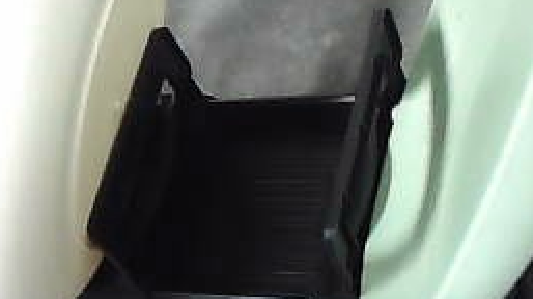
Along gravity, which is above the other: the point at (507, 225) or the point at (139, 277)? The point at (507, 225)
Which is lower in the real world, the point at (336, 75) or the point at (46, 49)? The point at (336, 75)
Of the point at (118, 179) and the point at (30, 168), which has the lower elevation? The point at (118, 179)
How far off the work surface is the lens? Approximately 34.4 cm
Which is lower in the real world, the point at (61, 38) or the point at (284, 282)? The point at (284, 282)
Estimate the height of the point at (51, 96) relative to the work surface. Approximately 15.2 cm
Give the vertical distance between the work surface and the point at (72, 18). Approximately 16.0 cm
